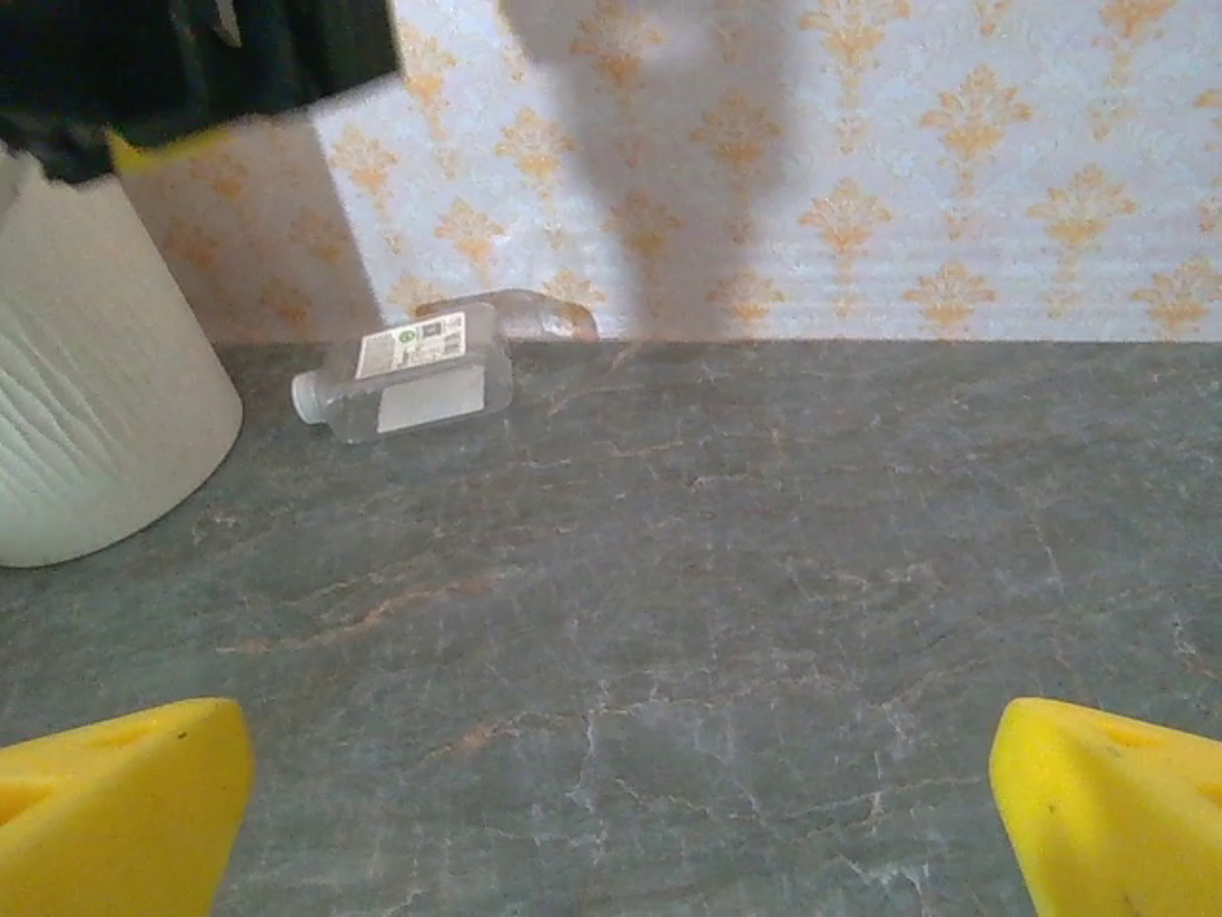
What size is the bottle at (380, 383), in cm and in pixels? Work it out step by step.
True span ≈ 16.6 cm
Endpoints: (297, 408), (504, 348)
Span in the image = √((504 - 297)² + (408 - 348)²) = 216 px
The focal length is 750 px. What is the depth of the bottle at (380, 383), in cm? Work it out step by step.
Depth = focal length × true span / span in the image = 750 × 16.6 / 216 = 57.6 cm
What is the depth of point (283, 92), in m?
0.230
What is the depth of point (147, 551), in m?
0.530
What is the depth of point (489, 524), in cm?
49.0
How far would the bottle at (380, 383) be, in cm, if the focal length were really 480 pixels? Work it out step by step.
Depth = focal length × true span / span in the image = 480 × 16.6 / 216 = 36.9 cm
